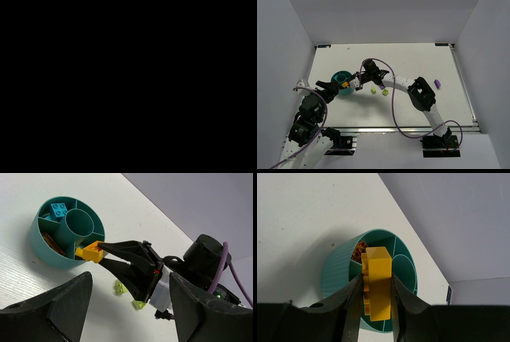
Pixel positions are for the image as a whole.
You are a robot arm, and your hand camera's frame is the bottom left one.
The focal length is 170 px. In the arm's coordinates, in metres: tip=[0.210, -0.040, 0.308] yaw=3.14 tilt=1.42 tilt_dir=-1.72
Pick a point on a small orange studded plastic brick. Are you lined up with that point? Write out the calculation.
Small orange studded plastic brick: at (90, 252)
Going straight down, the gripper lands at: (31, 314)
Error right in the picture ~ 0.032 m
Error up in the picture ~ 0.093 m
Picture right, in the arm's axes = (cos(yaw), sin(yaw)) = (cos(3.14), sin(3.14)) = (-1.000, 0.002)
Picture up, in the arm's axes = (-sin(yaw), cos(yaw)) = (-0.002, -1.000)
Move = error right * picture right + error up * picture up = 0.032 * (-1.000, 0.002) + 0.093 * (-0.002, -1.000) = (-0.032, -0.093) m
New position = tip + move = (0.210, -0.040) + (-0.032, -0.093) = (0.178, -0.133) m
Distance to move = sqrt((-0.032)**2 + (-0.093)**2) = 0.098 m
Lined up (within 0.02 m)? 0.098 >= 0.02, so no
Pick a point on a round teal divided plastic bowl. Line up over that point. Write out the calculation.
Round teal divided plastic bowl: at (43, 244)
Going straight down, the gripper lands at: (31, 314)
Error right in the picture ~ -0.032 m, after correcting for the viewing angle (in raw pixels, the point is right of the landing spot)
Error up in the picture ~ 0.112 m
Picture right, in the arm's axes = (cos(yaw), sin(yaw)) = (cos(3.14), sin(3.14)) = (-1.000, 0.002)
Picture up, in the arm's axes = (-sin(yaw), cos(yaw)) = (-0.002, -1.000)
Move = error right * picture right + error up * picture up = -0.032 * (-1.000, 0.002) + 0.112 * (-0.002, -1.000) = (0.032, -0.112) m
New position = tip + move = (0.210, -0.040) + (0.032, -0.112) = (0.242, -0.152) m
Distance to move = sqrt(0.032**2 + (-0.112)**2) = 0.116 m
Lined up before moving (within 0.02 m)? 0.116 >= 0.02, so no
